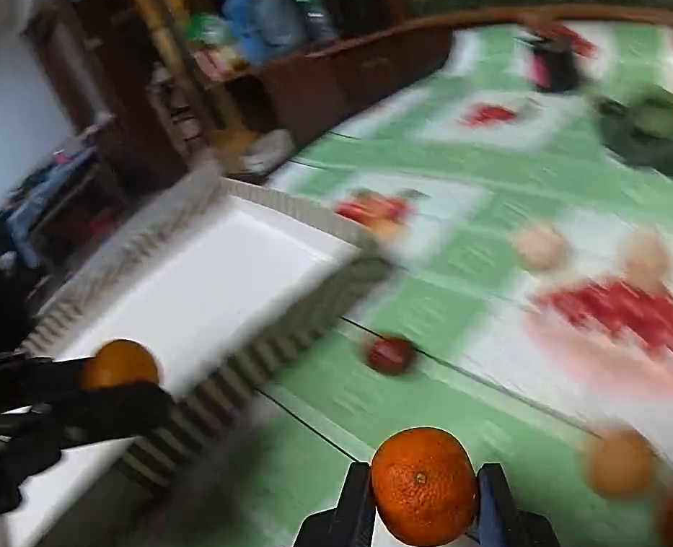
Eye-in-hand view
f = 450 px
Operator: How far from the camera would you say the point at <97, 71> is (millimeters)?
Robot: 3004 mm.
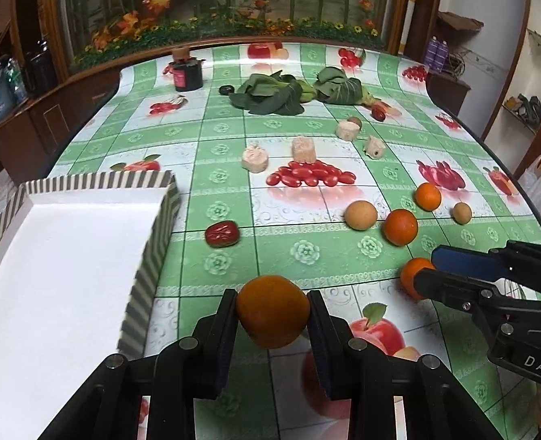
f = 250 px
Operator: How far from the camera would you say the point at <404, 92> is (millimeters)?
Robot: 502 mm.
